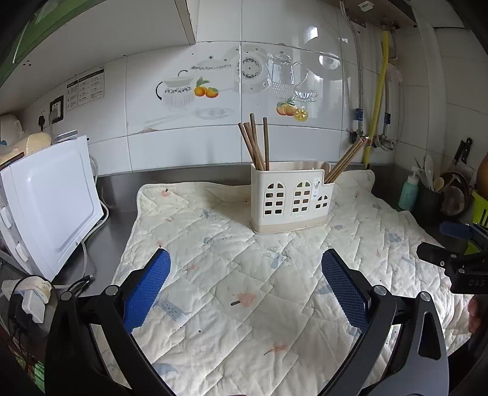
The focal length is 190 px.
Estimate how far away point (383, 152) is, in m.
0.591
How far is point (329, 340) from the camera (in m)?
0.173
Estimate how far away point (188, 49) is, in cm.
37.3
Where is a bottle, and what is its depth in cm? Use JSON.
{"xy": [407, 199], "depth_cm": 48.5}
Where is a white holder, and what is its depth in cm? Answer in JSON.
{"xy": [290, 197], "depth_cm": 38.3}
